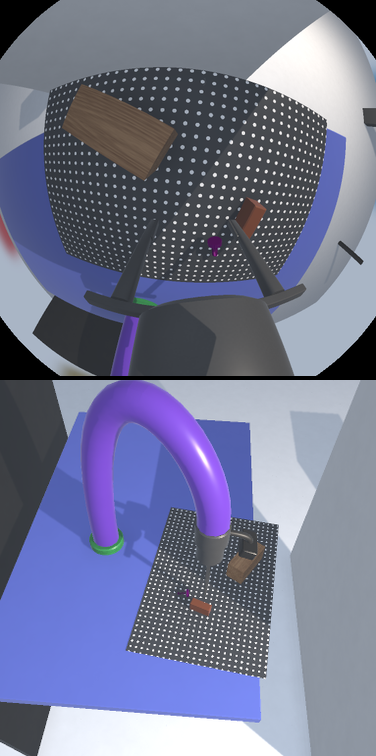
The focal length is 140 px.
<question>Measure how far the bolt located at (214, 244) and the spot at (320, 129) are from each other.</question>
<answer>About 0.238m</answer>
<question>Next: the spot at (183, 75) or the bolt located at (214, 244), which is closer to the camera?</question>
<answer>The spot at (183, 75)</answer>
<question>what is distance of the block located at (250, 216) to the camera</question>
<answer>About 0.144m</answer>
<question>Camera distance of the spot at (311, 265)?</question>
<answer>About 1.363m</answer>
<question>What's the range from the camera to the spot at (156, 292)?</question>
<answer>About 0.225m</answer>
